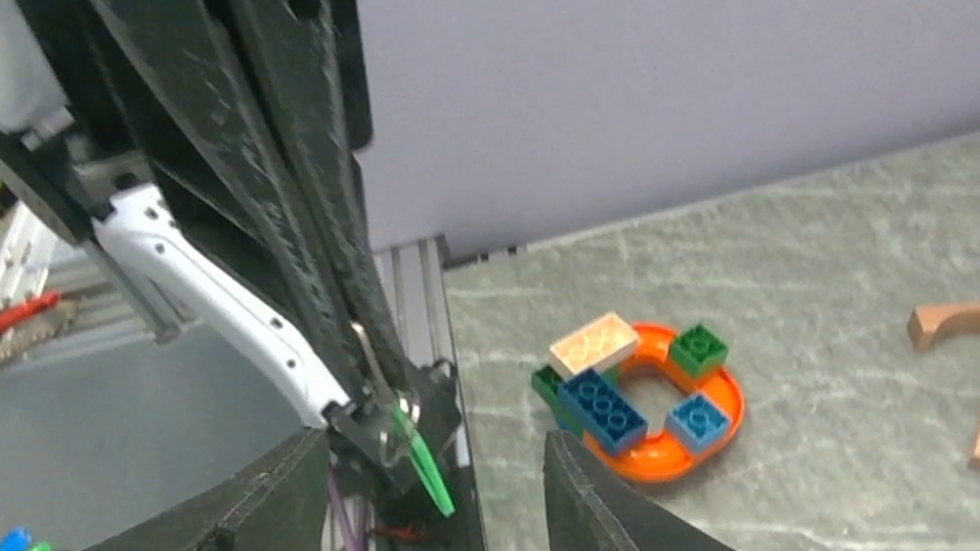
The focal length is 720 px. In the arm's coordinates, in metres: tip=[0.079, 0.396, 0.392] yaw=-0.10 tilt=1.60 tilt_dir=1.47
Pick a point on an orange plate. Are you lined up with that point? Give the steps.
Orange plate: pixel (655, 460)
Spot straight below the gripper: below the picture
Gap right in the picture ~ 0.072 m
Gap up in the picture ~ 0.202 m
Picture right, in the arm's axes = (cos(yaw), sin(yaw)) = (cos(-0.10), sin(-0.10)) = (0.995, -0.100)
Picture up, in the arm's axes = (-sin(yaw), cos(yaw)) = (0.100, 0.995)
Move = gap right * picture right + gap up * picture up = 0.072 * (0.995, -0.100) + 0.202 * (0.100, 0.995) = (0.092, 0.194) m
New position = tip + move = (0.079, 0.396) + (0.092, 0.194) = (0.171, 0.590) m
Length of the move = sqrt(0.092**2 + 0.194**2) = 0.215 m
Lined up (within 0.02 m)? 0.215 >= 0.02, so no
